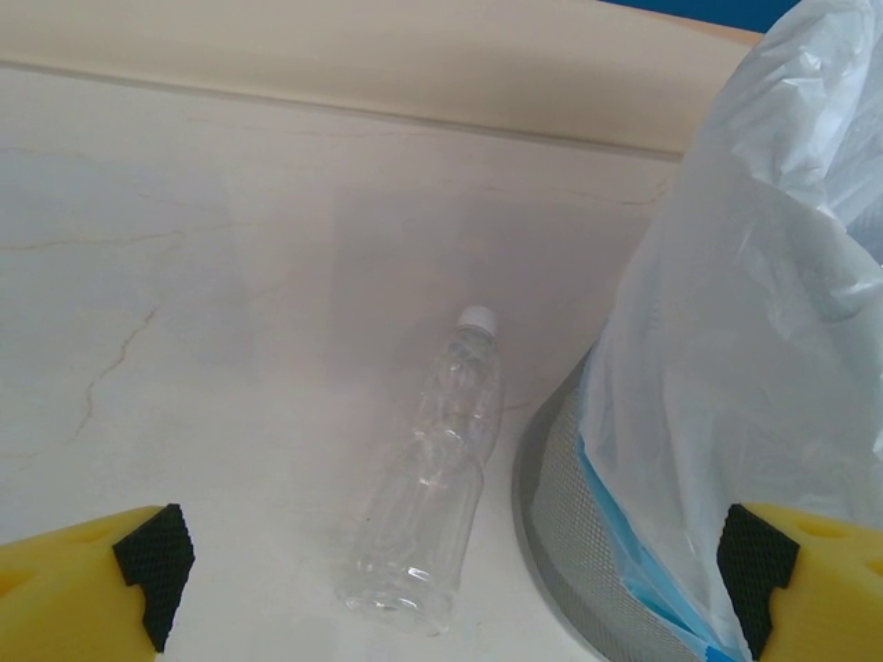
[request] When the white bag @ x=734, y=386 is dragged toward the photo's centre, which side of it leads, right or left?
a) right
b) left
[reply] b) left
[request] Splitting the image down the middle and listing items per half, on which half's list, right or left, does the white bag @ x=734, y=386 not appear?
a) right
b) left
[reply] b) left
